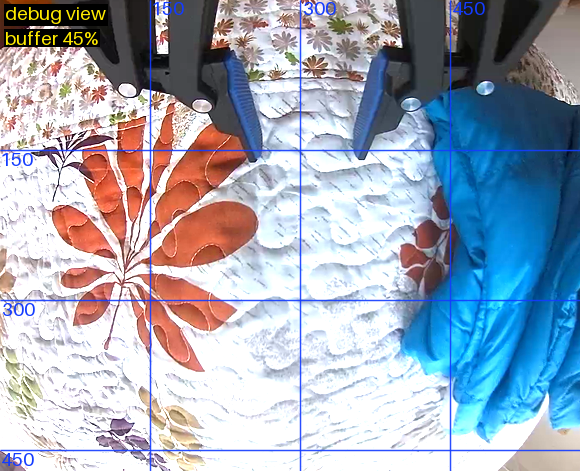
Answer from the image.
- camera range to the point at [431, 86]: 5.9 cm
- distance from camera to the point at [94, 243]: 14.0 cm
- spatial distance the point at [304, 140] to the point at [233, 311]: 8.8 cm
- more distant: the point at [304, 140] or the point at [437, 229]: the point at [437, 229]
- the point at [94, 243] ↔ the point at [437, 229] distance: 22.1 cm
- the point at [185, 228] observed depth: 12.4 cm
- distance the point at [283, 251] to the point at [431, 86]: 9.1 cm
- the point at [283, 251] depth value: 12.0 cm
